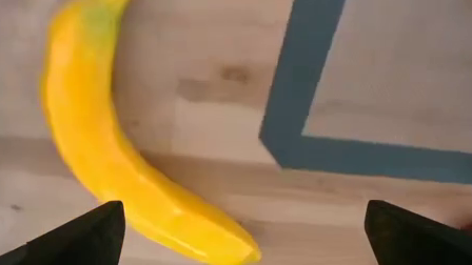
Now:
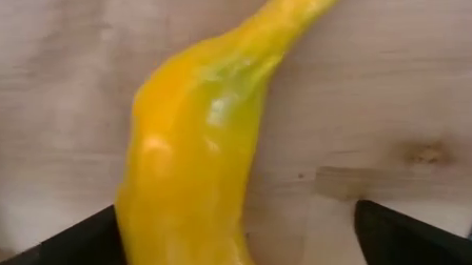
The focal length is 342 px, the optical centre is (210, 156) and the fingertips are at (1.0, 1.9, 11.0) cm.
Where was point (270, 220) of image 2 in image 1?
[152, 112]
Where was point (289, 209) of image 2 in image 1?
[163, 105]
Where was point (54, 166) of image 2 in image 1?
[12, 61]
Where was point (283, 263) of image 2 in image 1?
[162, 144]
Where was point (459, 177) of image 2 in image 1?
[253, 90]
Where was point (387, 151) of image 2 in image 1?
[214, 71]
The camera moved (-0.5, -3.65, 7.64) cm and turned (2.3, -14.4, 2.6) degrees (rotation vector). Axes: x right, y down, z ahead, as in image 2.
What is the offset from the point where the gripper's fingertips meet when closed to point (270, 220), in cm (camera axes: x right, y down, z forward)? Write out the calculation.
Match in image 1: (152, 112)
Lens distortion: small
Without the rotation = (152, 112) rotated by (-2.3, 14.4, -2.6) degrees = (237, 127)
Parallax in y = 127 - 220 = -93 px
Pixels from centre = 127 - 156 = -29 px
Depth = (focal length * move down - pixels from centre * move ahead) / parallax = (342 * (-3.65) - (-29) * 7.64) / (-93) = (-1248.3 - (-221.56)) / (-93) = -1026.74 / (-93) = 11.0 cm
Right of the camera = (x - centre x) * depth / focal length = (270 - 210) * 11.0 / 342 = 1.9 cm
Down from the camera = (y - centre y) * depth / focal length = (220 - 156) * 11.0 / 342 = 2.1 cm
Offset = (right, down, depth) - fingertips = (1.9, 2.1, 11.0) - (1.0, 1.9, 11.0) = (0.9, 0.2, 0.0) cm
Between the fingers? yes
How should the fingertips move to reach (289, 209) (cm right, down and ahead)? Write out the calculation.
Match in image 1: (163, 105)
Lens distortion: small
Without the rotation = (163, 105) rotated by (-2.3, 14.4, -2.6) degrees = (247, 119)
Parallax in y = 119 - 209 = -90 px
Pixels from centre = 119 - 156 = -37 px
Depth = (focal length * move down - pixels from centre * move ahead) / parallax = (342 * (-3.65) - (-37) * 7.64) / (-90) = (-1248.3 - (-282.68)) / (-90) = -965.62 / (-90) = 10.7 cm
Right of the camera = (x - centre x) * depth / focal length = (289 - 210) * 10.7 / 342 = 2.5 cm
Down from the camera = (y - centre y) * depth / focal length = (209 - 156) * 10.7 / 342 = 1.7 cm
Offset = (right, down, depth) - fingertips = (2.5, 1.7, 10.7) - (1.0, 1.9, 11.0) = (1.5, -0.2, -0.3) cm
Between the fingers? yes
